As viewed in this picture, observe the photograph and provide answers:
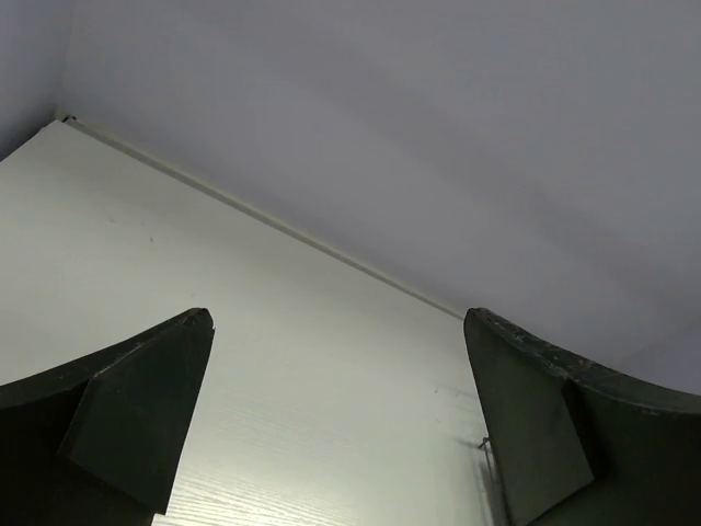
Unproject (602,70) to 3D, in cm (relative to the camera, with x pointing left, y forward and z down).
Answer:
(-32.9, 55.8, -26.1)

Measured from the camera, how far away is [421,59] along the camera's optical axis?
0.55 m

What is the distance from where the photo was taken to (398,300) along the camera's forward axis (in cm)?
76.7

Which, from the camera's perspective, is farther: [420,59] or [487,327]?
[420,59]

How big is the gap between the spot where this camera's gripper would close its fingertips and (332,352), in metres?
0.45

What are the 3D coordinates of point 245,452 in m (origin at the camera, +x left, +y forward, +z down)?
(0.108, 0.429, 0.184)

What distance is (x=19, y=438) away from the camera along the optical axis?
0.07 meters

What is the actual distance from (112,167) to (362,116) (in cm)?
35.1

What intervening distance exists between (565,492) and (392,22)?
0.56 metres

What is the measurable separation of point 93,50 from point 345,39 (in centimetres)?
32.5

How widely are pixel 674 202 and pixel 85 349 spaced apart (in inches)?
33.22

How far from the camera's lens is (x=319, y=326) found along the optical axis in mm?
611

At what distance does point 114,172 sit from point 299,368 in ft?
1.19

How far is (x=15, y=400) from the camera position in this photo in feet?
0.23

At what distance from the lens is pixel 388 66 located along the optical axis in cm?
55.8

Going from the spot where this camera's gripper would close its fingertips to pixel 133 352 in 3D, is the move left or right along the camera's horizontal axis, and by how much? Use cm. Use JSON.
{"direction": "left", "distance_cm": 4.6}

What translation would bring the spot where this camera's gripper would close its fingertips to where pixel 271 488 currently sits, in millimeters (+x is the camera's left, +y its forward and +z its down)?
(76, 271, 200)

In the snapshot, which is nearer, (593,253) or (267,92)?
(267,92)

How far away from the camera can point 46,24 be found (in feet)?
1.64

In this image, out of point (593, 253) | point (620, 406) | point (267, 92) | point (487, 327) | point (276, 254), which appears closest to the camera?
point (620, 406)

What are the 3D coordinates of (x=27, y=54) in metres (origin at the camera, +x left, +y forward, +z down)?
(0.377, 0.491, -0.249)

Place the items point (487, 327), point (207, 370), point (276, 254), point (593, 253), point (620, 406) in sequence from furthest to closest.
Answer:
point (593, 253) → point (276, 254) → point (207, 370) → point (487, 327) → point (620, 406)

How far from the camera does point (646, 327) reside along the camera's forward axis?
2.915ft

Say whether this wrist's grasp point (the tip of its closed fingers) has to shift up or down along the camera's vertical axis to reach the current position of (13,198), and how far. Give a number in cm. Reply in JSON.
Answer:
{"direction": "up", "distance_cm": 9.3}

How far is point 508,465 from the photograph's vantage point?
0.365 ft

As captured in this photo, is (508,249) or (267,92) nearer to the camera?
(267,92)

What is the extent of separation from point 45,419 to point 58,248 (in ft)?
1.54
